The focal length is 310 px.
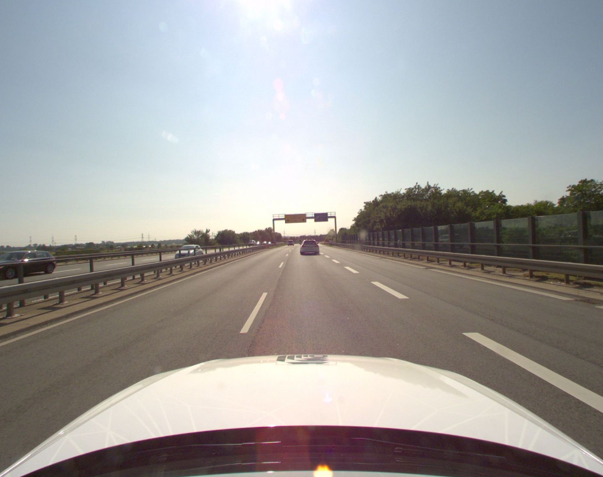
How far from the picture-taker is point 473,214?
195 feet

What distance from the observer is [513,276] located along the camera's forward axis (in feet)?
35.8

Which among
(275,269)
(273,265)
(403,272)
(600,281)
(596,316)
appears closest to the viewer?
(596,316)

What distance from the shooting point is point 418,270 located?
1428 centimetres

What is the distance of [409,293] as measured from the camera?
8.44 m

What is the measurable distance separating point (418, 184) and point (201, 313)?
69876 millimetres

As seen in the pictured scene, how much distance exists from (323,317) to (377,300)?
2.20 m

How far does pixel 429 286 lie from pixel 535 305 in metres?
3.09

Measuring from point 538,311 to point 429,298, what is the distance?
2170 millimetres

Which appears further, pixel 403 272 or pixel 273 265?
pixel 273 265

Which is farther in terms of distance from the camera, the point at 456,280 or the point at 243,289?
the point at 456,280

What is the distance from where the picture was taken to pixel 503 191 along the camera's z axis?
76.0 m

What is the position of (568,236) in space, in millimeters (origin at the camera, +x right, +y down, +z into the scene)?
(42813, -419, 50566)

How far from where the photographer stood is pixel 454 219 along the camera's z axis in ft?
185

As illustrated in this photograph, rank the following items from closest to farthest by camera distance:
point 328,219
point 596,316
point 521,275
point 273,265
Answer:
point 596,316 → point 521,275 → point 273,265 → point 328,219

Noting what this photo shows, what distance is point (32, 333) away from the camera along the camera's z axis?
5.26 m

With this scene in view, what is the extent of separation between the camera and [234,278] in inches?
502

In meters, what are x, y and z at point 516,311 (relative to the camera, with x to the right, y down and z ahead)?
(4.27, 1.44, 6.28)

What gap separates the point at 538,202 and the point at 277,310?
95.3 m

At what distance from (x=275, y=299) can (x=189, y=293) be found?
2959 millimetres

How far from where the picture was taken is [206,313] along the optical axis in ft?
21.8

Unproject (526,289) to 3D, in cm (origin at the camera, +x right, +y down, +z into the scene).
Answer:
(621, 140, 868)
